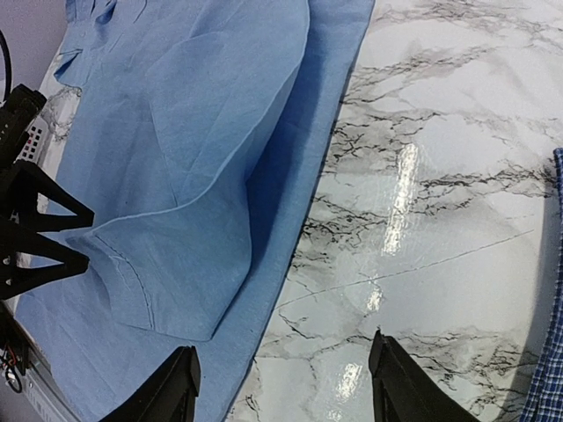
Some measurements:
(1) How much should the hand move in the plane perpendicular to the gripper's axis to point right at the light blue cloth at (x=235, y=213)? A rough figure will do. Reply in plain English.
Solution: 1 inch to the left and 0 inches up to line up with the light blue cloth at (x=235, y=213).
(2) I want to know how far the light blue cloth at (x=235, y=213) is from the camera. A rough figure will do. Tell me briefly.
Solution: Approximately 7 inches.
